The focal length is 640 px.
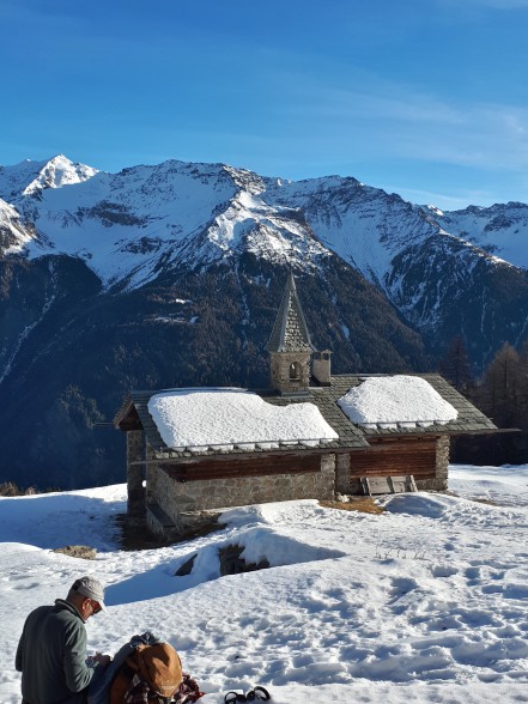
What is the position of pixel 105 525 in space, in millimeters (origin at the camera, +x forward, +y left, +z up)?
(21493, 5368, -5896)

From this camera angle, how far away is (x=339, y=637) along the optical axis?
788 cm

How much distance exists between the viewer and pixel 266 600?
9.68 meters

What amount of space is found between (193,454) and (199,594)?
7753 millimetres

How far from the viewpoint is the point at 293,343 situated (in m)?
22.3

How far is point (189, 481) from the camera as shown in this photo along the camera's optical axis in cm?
1859

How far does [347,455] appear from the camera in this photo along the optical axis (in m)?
21.5

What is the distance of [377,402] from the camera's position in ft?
74.5

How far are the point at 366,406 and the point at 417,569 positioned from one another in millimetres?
12128

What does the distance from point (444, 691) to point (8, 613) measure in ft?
24.2

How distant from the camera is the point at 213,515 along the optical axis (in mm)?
18370

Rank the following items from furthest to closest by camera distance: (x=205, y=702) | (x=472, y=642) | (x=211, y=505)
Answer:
1. (x=211, y=505)
2. (x=472, y=642)
3. (x=205, y=702)

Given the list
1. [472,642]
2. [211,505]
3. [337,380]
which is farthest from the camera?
[337,380]

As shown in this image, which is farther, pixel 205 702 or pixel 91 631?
pixel 91 631

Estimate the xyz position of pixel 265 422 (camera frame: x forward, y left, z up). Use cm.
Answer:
(1986, -3, -220)

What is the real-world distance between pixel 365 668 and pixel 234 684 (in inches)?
56.2

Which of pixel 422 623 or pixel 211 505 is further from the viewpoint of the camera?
pixel 211 505

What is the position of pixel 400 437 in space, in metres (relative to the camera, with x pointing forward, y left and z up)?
(22.11, -4.69, -2.97)

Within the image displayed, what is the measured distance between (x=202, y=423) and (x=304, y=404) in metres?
3.96

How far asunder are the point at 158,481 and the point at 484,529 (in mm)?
10720

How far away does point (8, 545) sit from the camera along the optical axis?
1708 centimetres

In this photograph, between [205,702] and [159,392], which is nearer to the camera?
[205,702]

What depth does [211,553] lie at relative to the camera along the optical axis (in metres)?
13.5
